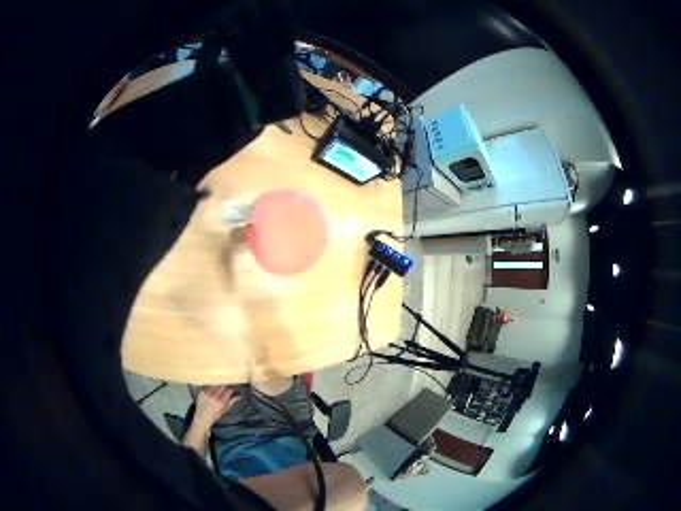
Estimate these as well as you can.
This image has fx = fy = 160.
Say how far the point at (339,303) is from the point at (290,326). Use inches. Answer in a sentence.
A straight line from the point at (339,303) to the point at (290,326) would be 4.2 in long.

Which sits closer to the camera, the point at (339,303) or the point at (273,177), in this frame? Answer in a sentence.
Of the point at (339,303) and the point at (273,177), the shallower in depth is the point at (273,177).

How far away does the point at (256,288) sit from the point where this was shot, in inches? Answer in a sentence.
The estimated depth of the point at (256,288) from the camera is 9.2 in.

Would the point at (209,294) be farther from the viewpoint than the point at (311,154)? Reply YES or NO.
NO.

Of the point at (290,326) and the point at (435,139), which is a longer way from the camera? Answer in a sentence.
Between the point at (290,326) and the point at (435,139), the one lying at greater depth is the point at (435,139).

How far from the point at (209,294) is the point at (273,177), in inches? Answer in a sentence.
As the crow flies, the point at (273,177) to the point at (209,294) is 8.8 in.

